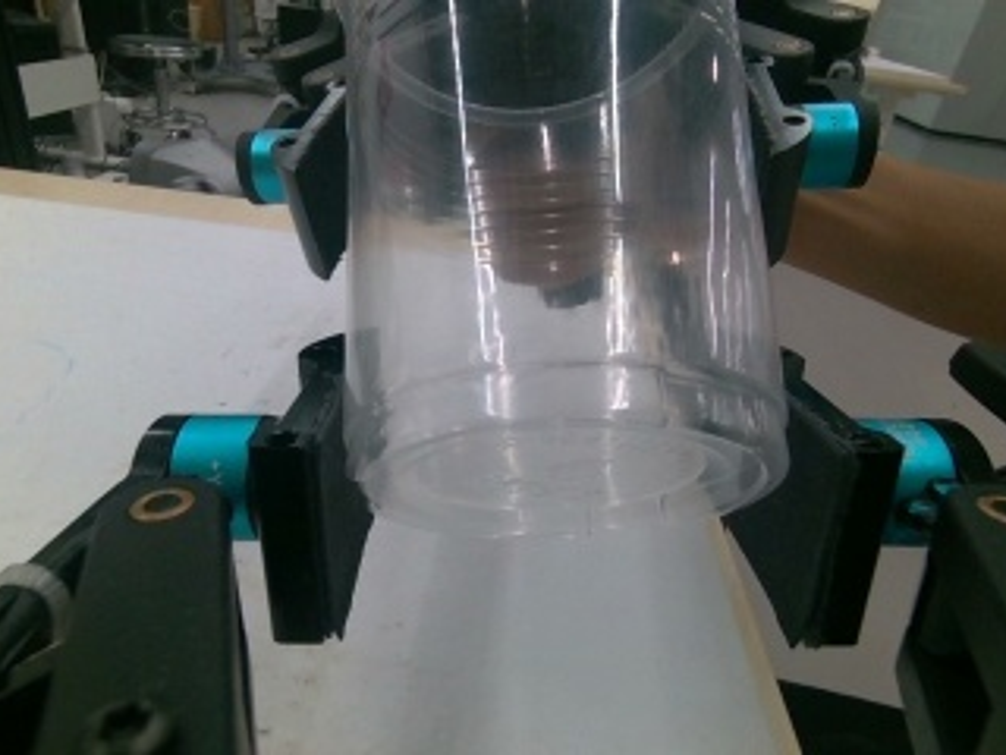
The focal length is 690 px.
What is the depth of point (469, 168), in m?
0.080
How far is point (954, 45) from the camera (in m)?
4.356
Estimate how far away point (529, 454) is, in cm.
7.8
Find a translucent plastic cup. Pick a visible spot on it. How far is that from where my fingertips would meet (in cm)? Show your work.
Where the fingertips would meet: at (539, 422), depth ≈ 11.4 cm
Translucent plastic cup: at (567, 407), depth ≈ 7.5 cm
Ahead = object depth - fingertip depth = 7.5 - 11.4 = -3.9 cm
Right of the fingertips ≈ 0.0 cm
Down from the fingertips ≈ -0.4 cm
Distance = √(ahead² + right² + down²) = √((-3.9)² + 0.0² + (-0.4)²) = 3.9 cm
